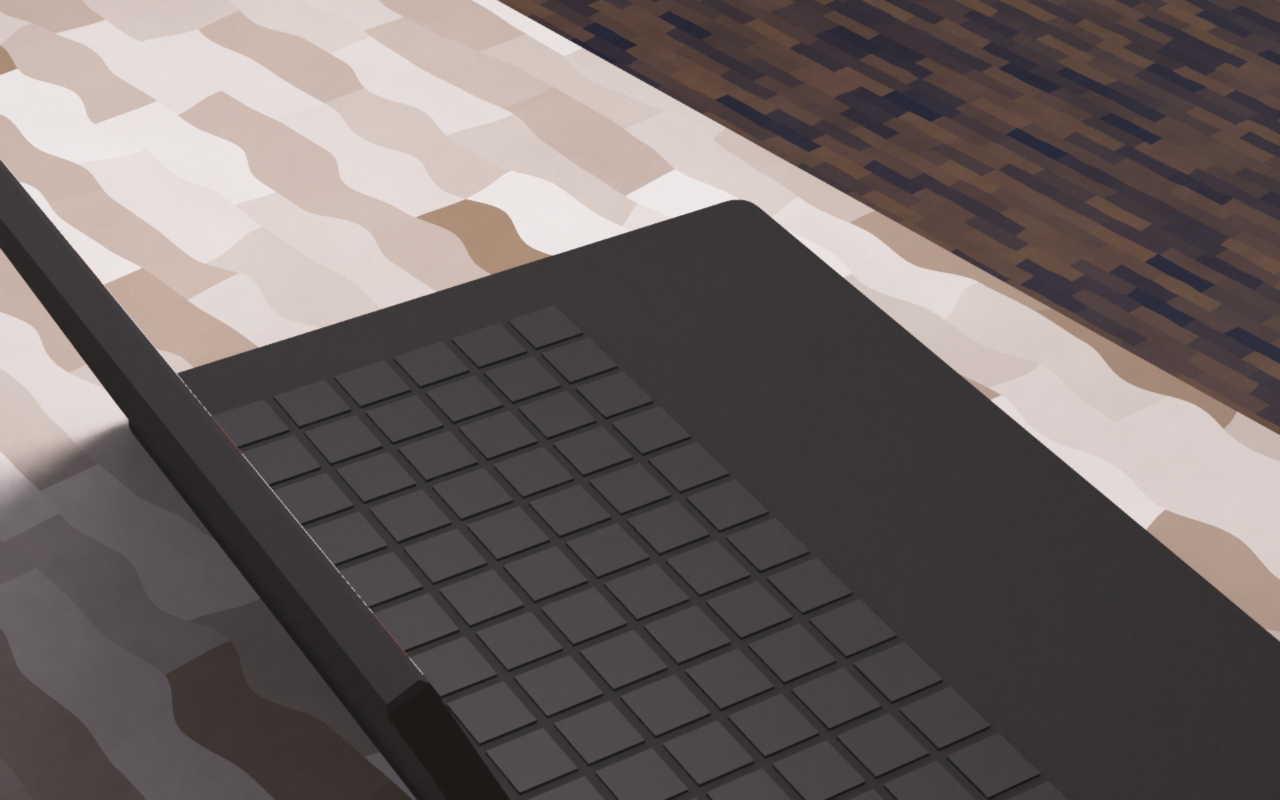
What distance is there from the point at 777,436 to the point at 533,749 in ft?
0.469

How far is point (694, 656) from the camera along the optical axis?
0.663 m

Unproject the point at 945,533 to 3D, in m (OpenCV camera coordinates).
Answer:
(0.082, 0.036, 0.708)

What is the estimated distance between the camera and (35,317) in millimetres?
790

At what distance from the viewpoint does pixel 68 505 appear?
0.720 meters

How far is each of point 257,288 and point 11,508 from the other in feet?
0.399

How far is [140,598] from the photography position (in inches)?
27.21

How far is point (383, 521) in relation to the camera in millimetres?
700

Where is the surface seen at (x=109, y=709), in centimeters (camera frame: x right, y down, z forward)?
(-13.2, 7.7, 65.7)

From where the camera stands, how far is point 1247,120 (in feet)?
9.168

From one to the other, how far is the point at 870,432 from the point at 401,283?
16.1 cm

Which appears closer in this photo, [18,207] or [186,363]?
[18,207]

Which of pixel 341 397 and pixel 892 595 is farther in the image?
pixel 341 397

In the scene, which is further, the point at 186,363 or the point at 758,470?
the point at 186,363

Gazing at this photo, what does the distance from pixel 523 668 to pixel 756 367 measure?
0.476 ft

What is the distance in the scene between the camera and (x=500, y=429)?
2.409 ft

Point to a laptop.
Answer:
(686, 539)

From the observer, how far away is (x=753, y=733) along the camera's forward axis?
64.2cm
